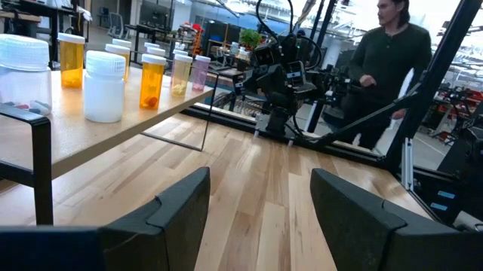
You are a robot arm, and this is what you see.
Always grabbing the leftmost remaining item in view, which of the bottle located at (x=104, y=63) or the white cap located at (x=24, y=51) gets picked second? the bottle
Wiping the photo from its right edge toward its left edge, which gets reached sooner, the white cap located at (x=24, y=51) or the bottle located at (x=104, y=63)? the bottle
